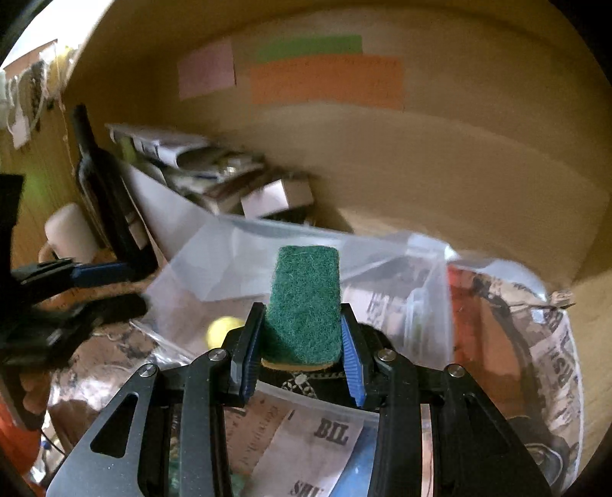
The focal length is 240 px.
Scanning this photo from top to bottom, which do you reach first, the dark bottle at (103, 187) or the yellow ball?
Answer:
the dark bottle
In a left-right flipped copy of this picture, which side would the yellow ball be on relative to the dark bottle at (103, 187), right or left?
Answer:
left
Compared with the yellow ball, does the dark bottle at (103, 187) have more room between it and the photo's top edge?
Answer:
no
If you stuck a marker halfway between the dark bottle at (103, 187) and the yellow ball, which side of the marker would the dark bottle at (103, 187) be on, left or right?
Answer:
left
